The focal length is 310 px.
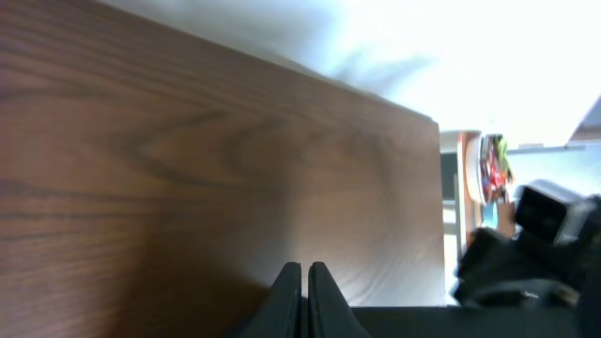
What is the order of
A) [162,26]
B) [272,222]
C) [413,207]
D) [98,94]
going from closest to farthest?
[98,94], [162,26], [272,222], [413,207]

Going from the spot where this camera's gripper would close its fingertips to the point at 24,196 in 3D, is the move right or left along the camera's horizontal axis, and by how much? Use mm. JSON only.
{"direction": "left", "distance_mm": 166}

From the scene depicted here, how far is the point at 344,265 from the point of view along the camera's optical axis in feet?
1.526

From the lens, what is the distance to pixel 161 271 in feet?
0.803

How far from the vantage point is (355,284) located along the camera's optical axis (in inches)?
19.24

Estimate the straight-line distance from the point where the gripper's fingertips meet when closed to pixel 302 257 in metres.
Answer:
0.303

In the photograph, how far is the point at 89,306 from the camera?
0.672ft

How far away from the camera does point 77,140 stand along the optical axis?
0.204 meters

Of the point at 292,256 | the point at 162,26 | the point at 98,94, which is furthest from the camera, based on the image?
the point at 292,256

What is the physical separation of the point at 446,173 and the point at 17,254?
3.816 ft

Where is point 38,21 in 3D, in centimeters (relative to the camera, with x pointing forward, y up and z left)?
(19.1, 9.3, 16.7)

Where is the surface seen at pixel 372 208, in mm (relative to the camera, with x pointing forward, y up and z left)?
(545, -71, -124)

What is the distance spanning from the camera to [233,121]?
30.9 cm

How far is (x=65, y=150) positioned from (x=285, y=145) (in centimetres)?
22.0

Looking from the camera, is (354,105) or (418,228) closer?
(354,105)

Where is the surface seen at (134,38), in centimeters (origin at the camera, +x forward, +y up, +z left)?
(23.6, 10.2, 13.1)

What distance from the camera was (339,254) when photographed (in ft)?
1.490

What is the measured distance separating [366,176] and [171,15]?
381 mm

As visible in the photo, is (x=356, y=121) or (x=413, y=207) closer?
(x=356, y=121)

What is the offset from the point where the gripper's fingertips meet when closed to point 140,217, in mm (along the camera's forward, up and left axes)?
(138, -3, 124)

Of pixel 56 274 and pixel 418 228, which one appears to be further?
pixel 418 228

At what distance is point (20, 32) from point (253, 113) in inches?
7.46

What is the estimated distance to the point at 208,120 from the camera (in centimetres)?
28.6

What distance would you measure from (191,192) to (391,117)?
47.9 cm

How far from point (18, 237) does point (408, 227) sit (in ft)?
2.138

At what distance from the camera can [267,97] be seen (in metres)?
0.349

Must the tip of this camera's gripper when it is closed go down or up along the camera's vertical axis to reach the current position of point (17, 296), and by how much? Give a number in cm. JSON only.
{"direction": "down", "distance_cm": 4.1}
